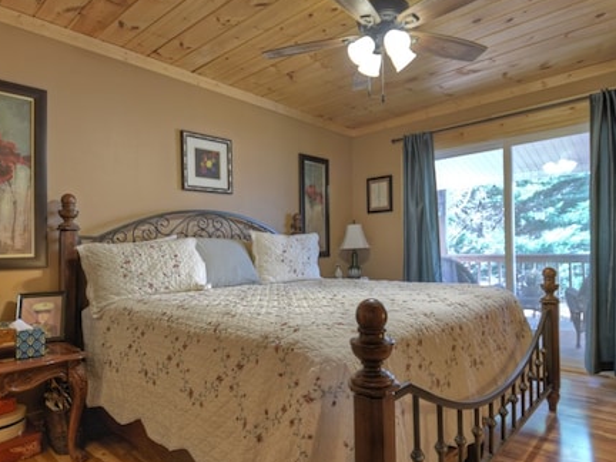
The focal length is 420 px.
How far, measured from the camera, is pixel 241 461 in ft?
4.55

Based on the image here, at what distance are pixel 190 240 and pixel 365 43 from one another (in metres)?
1.63

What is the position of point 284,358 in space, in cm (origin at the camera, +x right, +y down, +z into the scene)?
(-8, 41, 133)

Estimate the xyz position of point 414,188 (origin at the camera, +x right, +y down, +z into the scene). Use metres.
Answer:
(1.07, -0.42, 4.25)

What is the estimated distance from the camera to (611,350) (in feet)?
10.6

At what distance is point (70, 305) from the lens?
2.46 m

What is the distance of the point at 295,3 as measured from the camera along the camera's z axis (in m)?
2.38

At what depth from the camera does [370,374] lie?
42.5 inches

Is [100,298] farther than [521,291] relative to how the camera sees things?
No

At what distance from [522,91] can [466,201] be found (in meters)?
1.08

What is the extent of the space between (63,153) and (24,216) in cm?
45

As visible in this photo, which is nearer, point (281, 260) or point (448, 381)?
point (448, 381)

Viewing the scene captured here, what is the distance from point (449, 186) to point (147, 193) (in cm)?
290

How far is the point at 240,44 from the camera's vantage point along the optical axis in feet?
9.41

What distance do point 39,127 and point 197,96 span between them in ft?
4.08

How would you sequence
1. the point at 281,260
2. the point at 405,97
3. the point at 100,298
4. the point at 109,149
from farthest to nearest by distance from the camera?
the point at 405,97 → the point at 281,260 → the point at 109,149 → the point at 100,298

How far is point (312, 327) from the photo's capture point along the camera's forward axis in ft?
4.89

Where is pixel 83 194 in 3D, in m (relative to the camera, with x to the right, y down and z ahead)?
(-1.46, -0.23, 2.68)

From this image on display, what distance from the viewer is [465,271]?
4.15 m

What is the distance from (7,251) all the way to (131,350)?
1039mm

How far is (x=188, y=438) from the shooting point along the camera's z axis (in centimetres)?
163

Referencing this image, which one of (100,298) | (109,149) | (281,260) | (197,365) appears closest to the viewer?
(197,365)

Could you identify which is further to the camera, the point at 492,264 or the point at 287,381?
the point at 492,264
